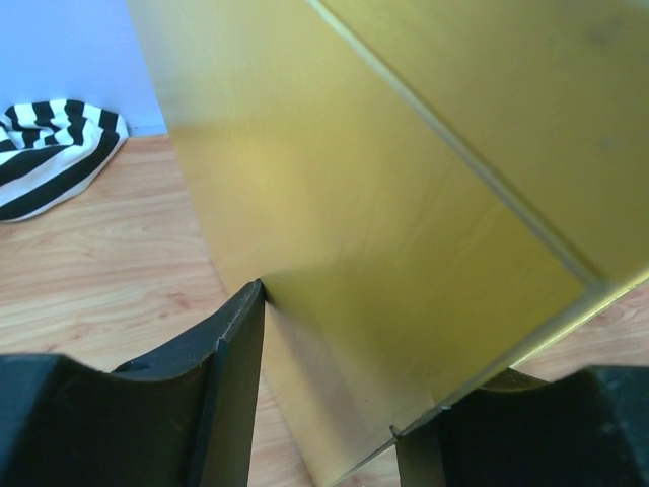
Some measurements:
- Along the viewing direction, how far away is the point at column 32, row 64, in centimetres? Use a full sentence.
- In camera coordinates, the point at column 32, row 64 has a depth of 43.6 centimeters.
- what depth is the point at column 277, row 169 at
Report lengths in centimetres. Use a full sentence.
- The z-distance from the camera to the point at column 277, row 169 is 11.2 centimeters.
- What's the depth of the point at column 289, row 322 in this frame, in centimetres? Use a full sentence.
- The z-distance from the camera to the point at column 289, row 322 is 14.3 centimeters.
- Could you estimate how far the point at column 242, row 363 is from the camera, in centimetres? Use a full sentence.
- The distance between the lens and the point at column 242, row 363 is 7.7 centimeters.
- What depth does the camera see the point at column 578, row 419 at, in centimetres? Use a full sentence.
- Looking through the camera, the point at column 578, row 419 is about 3.3 centimeters away.
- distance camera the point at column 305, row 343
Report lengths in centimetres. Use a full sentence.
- Relative to the camera, the point at column 305, row 343 sits at a depth of 13.4 centimeters.
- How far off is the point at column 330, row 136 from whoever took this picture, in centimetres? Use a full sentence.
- The z-distance from the camera to the point at column 330, row 136 is 8.1 centimeters.
